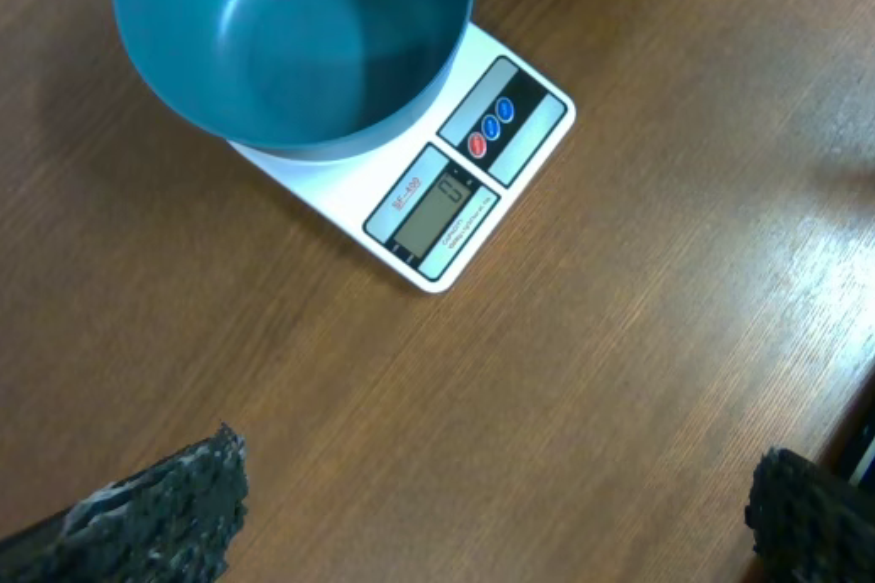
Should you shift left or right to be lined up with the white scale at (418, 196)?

left

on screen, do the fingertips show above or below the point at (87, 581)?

above

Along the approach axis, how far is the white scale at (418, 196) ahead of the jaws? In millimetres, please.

249

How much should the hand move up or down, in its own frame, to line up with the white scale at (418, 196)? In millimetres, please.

29 down

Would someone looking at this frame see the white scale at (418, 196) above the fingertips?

yes

